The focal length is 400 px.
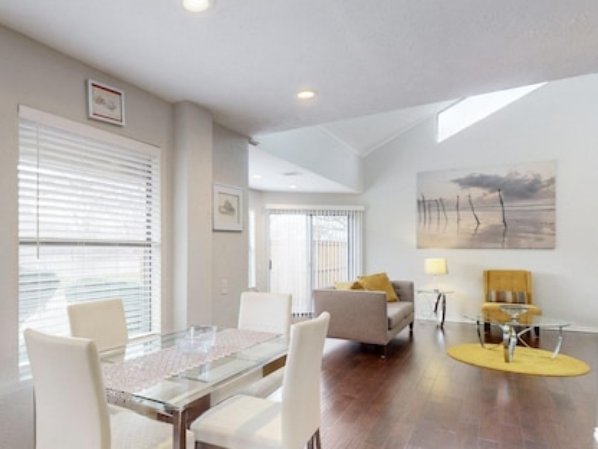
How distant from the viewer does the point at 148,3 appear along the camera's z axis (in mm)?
1816

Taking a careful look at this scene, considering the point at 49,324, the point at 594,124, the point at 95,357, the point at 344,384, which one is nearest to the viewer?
the point at 95,357

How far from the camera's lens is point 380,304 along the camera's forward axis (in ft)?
15.3

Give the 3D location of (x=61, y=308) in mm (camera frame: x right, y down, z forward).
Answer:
(-1434, 506, 2207)

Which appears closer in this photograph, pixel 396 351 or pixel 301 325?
pixel 301 325

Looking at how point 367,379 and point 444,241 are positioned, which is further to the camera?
point 444,241

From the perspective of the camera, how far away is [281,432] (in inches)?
64.4

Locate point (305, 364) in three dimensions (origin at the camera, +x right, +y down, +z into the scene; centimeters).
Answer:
(2, 60, 166)

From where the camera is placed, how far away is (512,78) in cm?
294

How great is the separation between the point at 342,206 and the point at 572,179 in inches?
136

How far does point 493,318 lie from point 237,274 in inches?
142

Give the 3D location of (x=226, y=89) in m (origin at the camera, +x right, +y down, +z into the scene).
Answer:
(-0.54, -0.96, 2.88)

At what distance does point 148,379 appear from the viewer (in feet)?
5.17

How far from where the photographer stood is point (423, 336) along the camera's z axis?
5.89 m

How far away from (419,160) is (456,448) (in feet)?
18.5

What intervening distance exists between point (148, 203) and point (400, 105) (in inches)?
84.7

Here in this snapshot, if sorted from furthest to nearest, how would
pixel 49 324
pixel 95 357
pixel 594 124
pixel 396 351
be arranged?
pixel 594 124, pixel 396 351, pixel 49 324, pixel 95 357

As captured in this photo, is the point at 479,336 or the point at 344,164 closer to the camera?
the point at 479,336

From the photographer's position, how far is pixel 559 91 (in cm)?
666

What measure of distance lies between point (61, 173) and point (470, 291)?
6433mm

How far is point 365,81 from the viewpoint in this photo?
287cm

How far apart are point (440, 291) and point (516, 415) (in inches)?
152

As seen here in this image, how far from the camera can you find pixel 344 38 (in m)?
2.28
